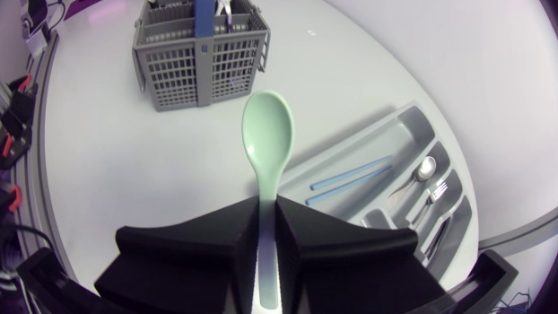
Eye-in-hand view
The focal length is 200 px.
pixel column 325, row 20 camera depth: 49.1 cm.
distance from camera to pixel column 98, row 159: 19.6 cm.
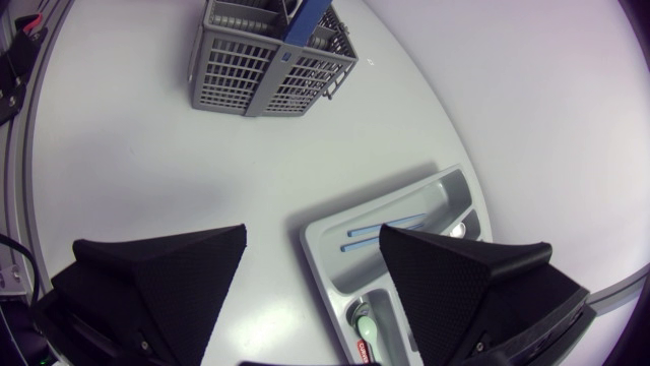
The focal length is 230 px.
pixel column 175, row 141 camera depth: 20.8 cm.
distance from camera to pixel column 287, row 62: 18.5 cm.
